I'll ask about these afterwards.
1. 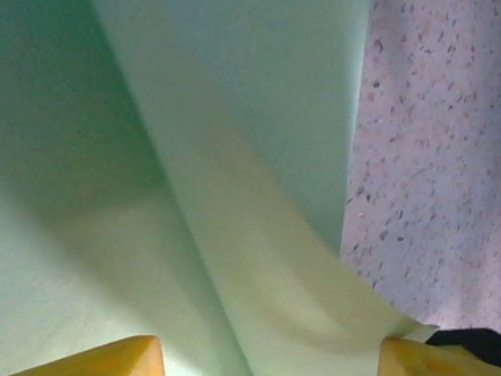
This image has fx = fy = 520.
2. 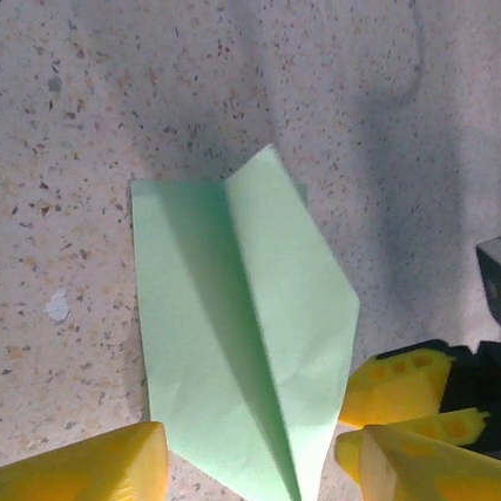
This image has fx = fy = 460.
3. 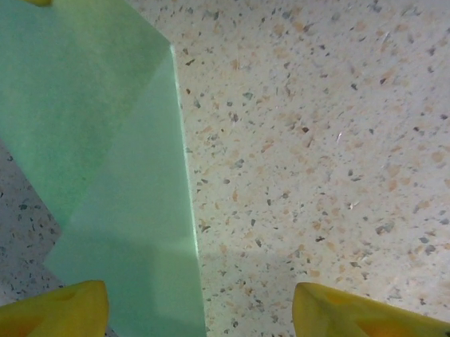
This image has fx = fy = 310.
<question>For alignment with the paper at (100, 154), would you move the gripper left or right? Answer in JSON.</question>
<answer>{"result": "left"}</answer>
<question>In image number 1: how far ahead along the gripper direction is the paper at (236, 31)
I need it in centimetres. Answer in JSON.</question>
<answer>{"result_cm": 3.9}</answer>
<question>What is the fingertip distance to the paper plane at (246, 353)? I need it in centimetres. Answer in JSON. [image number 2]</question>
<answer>{"result_cm": 12.1}</answer>
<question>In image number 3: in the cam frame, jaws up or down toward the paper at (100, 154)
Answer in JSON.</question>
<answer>{"result": "up"}</answer>
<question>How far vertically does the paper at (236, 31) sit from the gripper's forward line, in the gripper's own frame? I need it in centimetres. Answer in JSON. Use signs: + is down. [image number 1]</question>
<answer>{"down_cm": -5.2}</answer>
